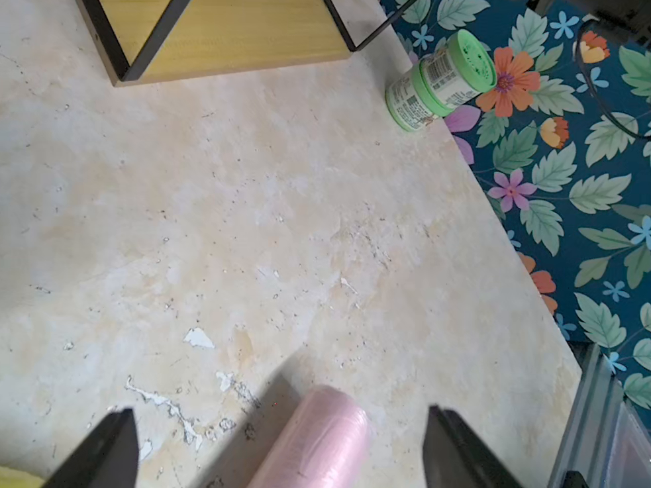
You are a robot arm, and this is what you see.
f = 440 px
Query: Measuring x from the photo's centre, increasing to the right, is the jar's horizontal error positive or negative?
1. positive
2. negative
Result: 1
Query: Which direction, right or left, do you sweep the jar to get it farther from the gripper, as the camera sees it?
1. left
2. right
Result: 2
